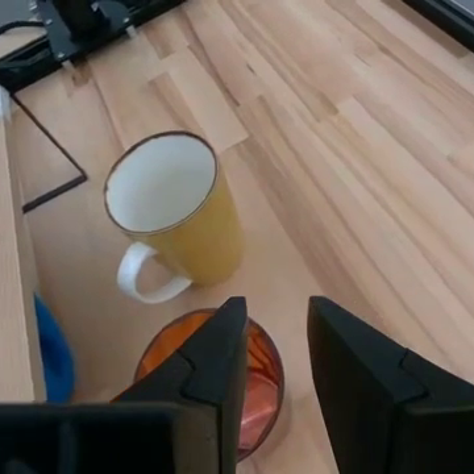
The distance separating the mug @ <171, 211> from the fingertips is 22.0 cm.
